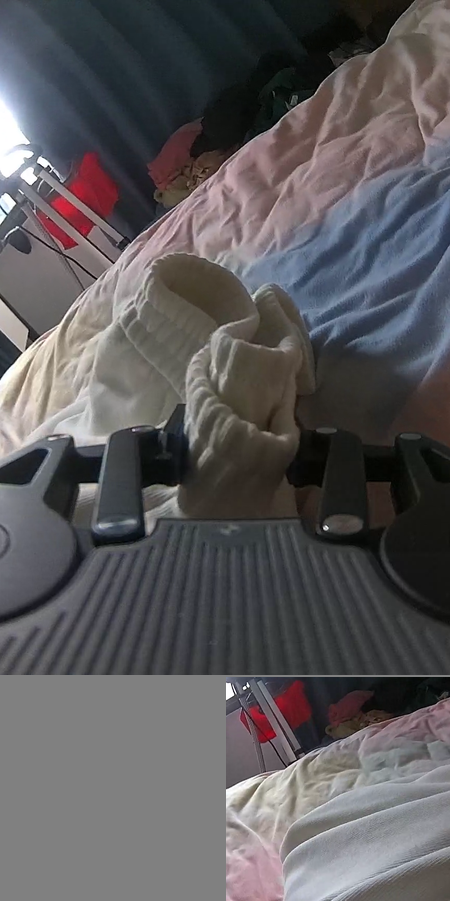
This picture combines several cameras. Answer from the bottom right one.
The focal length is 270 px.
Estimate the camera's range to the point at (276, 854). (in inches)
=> 14.0
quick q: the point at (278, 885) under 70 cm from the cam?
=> yes
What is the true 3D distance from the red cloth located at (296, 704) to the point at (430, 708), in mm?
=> 800
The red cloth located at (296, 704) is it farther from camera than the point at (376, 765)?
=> yes
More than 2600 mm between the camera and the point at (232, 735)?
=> no
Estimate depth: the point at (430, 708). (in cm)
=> 62.3
